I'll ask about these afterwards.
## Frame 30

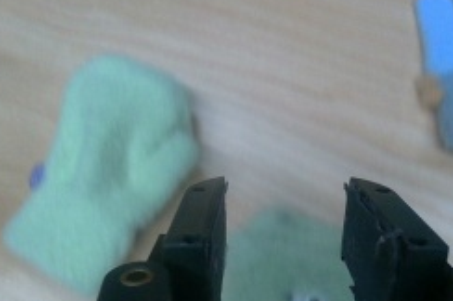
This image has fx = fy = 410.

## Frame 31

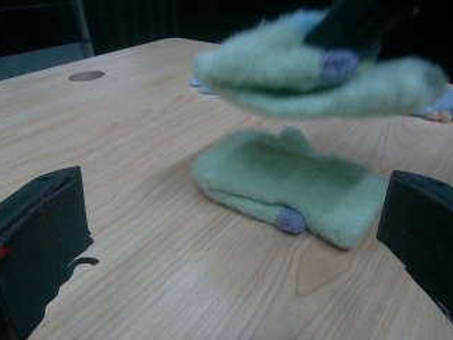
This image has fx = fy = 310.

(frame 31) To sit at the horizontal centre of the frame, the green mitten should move left.
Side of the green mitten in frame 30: left.
